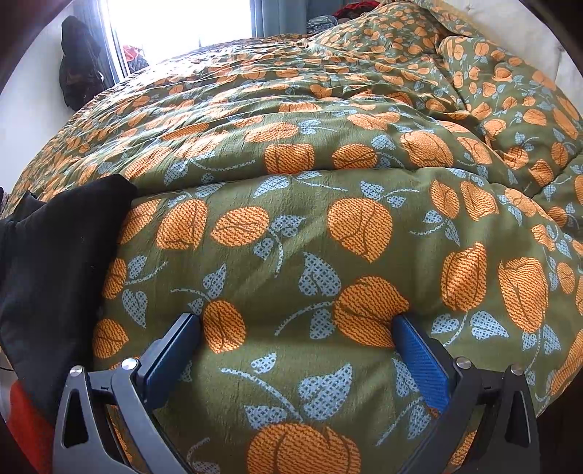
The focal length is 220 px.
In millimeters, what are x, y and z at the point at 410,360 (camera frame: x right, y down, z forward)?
(48, 45, 75)

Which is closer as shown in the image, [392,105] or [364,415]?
[364,415]

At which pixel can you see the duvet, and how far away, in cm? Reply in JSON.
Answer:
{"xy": [328, 226], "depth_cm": 10.4}

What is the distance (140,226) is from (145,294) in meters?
0.047

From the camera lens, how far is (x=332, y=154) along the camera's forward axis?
0.135 meters

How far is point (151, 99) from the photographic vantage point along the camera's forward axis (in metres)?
0.317

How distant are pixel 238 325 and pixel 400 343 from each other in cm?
7.1

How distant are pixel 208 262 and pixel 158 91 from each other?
48.3 cm

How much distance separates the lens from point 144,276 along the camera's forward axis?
0.330 ft

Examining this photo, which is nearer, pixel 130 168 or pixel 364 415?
pixel 364 415

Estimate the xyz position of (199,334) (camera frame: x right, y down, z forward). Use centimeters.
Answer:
(-4.4, 3.9, 9.2)

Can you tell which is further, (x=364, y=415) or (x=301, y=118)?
(x=301, y=118)

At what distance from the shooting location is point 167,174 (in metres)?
0.141

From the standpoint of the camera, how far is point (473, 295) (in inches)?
3.26

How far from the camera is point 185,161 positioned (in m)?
0.145

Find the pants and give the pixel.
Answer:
(55, 248)

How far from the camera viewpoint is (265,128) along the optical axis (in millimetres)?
159

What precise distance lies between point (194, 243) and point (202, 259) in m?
0.011

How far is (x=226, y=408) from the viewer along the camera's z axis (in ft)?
0.218
